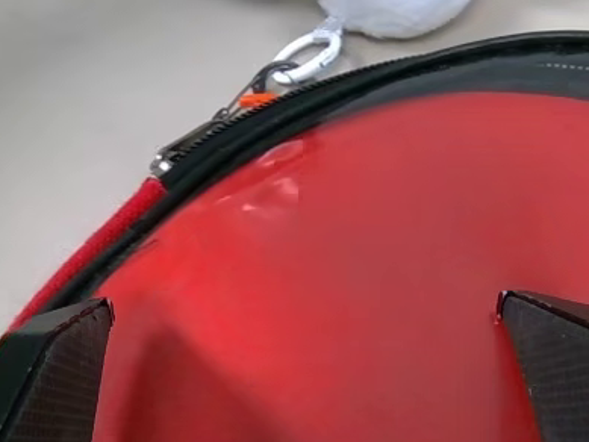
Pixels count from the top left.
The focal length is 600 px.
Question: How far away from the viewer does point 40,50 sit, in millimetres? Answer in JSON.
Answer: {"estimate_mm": 189}

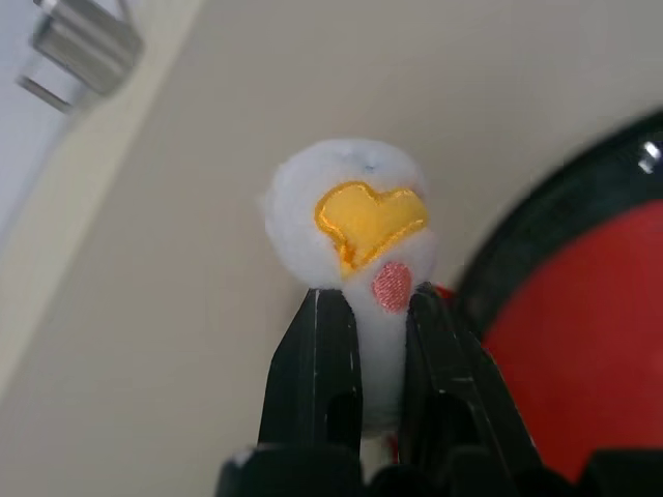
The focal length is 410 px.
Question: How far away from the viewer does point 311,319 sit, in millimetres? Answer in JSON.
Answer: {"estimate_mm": 75}

